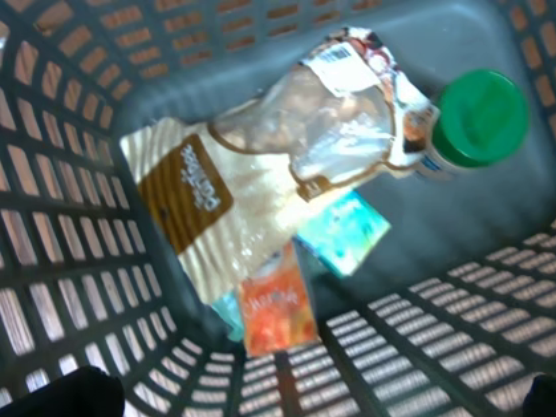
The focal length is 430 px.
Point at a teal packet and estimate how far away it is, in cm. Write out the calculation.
Position in the image: (340, 234)
Edge pixels: (319, 258), (369, 205)
Apparent span = √((369 − 319)² + (258 − 205)²) = 73 px
Real span ≈ 5.4 cm
Distance from the camera = focal length × real span ÷ apparent span = 430 × 5.4 ÷ 73 = 31.8 cm
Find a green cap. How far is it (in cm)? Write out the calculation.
Position in the image: (482, 124)
Edge pixels: (473, 166), (490, 70)
Apparent span = √((490 − 473)² + (166 − 70)²) = 97 px
Real span ≈ 6.8 cm
Distance from the camera = focal length × real span ÷ apparent span = 430 × 6.8 ÷ 97 = 30.1 cm
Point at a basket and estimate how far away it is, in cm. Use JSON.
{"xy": [552, 266], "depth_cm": 29.8}
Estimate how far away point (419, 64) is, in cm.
38.3
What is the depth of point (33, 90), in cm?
23.8
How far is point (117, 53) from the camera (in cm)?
29.2
